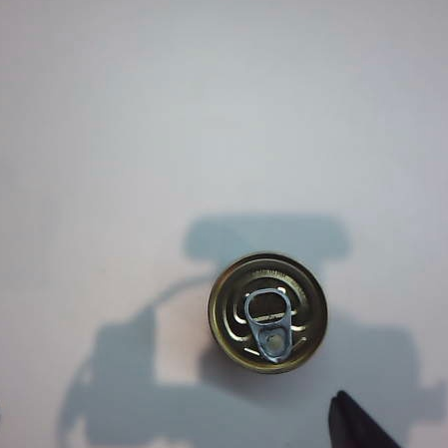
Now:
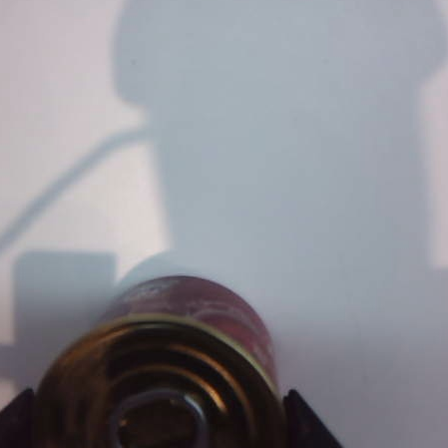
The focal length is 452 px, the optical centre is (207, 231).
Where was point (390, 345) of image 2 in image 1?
[364, 329]
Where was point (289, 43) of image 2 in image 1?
[338, 172]
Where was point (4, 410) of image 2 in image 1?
on the gripper
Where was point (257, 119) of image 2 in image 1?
[317, 201]
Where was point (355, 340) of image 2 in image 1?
[346, 323]
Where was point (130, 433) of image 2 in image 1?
[250, 305]
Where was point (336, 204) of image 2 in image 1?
[348, 249]
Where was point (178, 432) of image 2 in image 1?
[272, 309]
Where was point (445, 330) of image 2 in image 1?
[393, 327]
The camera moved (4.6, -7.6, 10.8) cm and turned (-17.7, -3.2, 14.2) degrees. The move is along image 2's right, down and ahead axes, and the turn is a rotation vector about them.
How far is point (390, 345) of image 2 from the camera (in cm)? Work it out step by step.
Match in image 1: (364, 329)
Lens distortion: small
Corrected for the turn = (364, 329) rotated by (17.7, 3.2, -14.2) degrees = (394, 144)
Shift in y = 144 - 345 = -201 px
Pixels from centre = 144 - 231 = -87 px
Depth = (focal length · move down - pixels from centre · move ahead) / shift = (452 · (-7.6) - (-87) · 10.8) / (-201) = (-3435.2 - (-939.6)) / (-201) = -2495.6 / (-201) = 12.4 cm
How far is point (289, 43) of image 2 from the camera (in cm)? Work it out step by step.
Match in image 1: (338, 172)
Lens distortion: small
Corrected for the turn = (338, 172) rotated by (17.7, 3.2, -14.2) degrees = (342, -22)
Shift in y = -22 - 43 = -65 px
Pixels from centre = -22 - 231 = -253 px
Depth = (focal length · move down - pixels from centre · move ahead) / shift = (452 · (-7.6) - (-253) · 10.8) / (-65) = (-3435.2 - (-2732.4)) / (-65) = -702.8 / (-65) = 10.8 cm
